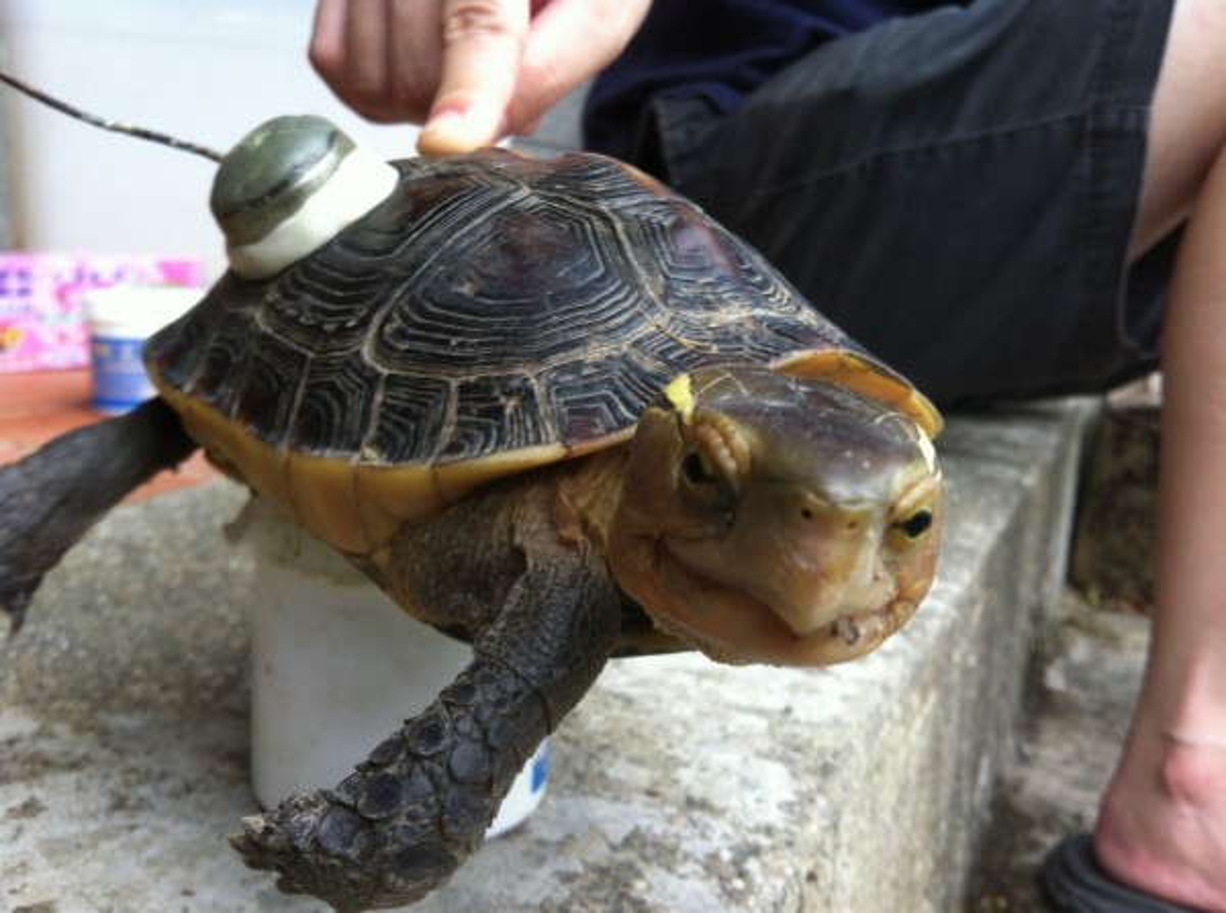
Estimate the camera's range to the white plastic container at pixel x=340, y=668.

40.6 cm

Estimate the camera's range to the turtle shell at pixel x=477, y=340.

38.7 cm

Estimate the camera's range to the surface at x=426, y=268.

40.2 cm

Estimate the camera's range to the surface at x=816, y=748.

47.3 cm

